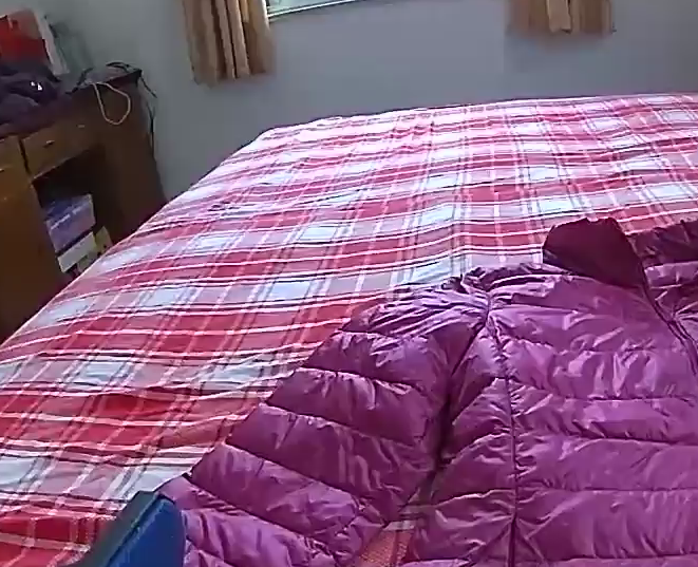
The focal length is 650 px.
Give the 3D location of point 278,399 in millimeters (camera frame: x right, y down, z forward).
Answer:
(-57, 92, 513)

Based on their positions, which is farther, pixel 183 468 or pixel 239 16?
pixel 239 16

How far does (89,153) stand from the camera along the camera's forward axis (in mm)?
2409

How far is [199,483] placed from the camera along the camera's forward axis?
0.449m

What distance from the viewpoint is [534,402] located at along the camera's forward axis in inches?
16.93

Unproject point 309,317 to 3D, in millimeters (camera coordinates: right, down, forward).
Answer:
(-42, 36, 703)

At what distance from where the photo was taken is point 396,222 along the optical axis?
2.990ft

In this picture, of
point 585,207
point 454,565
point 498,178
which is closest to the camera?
point 454,565

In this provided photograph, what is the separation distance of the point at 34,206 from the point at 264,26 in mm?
1100

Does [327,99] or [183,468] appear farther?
[327,99]

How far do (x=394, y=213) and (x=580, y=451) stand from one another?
2.010ft

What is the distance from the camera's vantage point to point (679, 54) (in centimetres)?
211.6

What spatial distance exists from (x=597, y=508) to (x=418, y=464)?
0.433ft

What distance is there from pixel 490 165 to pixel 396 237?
0.315 metres

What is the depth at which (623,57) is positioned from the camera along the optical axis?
2.186m

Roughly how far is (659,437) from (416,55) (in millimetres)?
2230

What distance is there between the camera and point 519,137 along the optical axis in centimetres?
123.9

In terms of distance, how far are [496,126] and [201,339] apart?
0.917 meters

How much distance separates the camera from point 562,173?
996mm

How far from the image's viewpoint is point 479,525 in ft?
1.161

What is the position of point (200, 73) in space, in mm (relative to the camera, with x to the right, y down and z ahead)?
(-615, -838, 2486)

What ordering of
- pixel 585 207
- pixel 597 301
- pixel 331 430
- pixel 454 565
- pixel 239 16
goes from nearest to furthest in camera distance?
pixel 454 565
pixel 331 430
pixel 597 301
pixel 585 207
pixel 239 16

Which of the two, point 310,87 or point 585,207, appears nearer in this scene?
point 585,207
